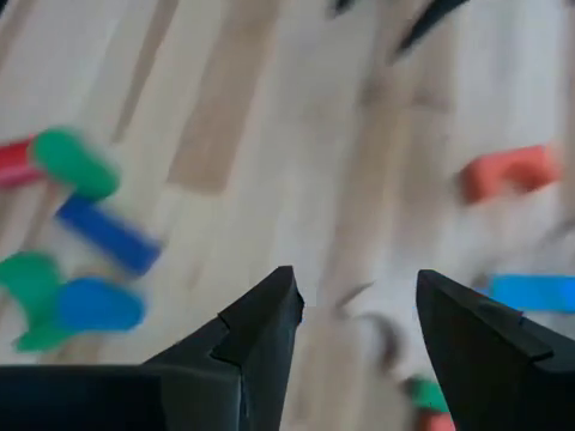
If this photo were printed on thin paper and viewed from the front, which side would the red cylinder at [6, 167] be on, left or right? Answer in JSON. -> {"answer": "left"}
Suppose the blue bar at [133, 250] is dragged straight away from the red cylinder at [6, 167]. Which way does it move in the camera's view, right or left? Answer in JSON. -> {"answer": "right"}
Looking at this photo directly, which side of the picture is the blue bar on, left or right? Answer in JSON. -> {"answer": "left"}
